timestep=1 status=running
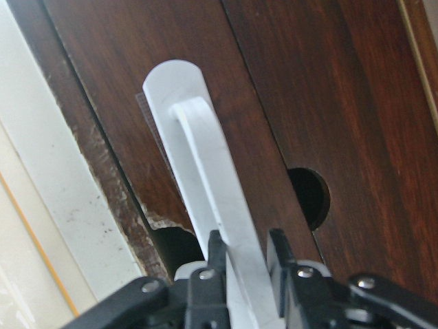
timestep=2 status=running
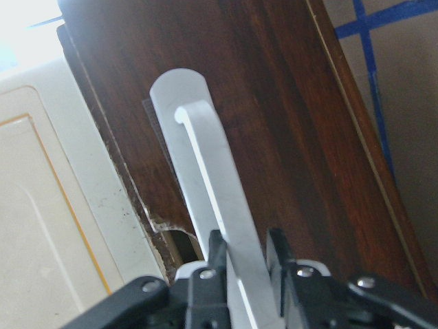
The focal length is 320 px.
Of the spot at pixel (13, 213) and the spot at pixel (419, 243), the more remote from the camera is the spot at pixel (419, 243).
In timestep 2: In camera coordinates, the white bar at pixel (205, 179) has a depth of 137 millimetres.
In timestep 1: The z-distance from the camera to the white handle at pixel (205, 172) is 134 millimetres.
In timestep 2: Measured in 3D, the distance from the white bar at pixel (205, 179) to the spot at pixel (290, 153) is 136 millimetres.
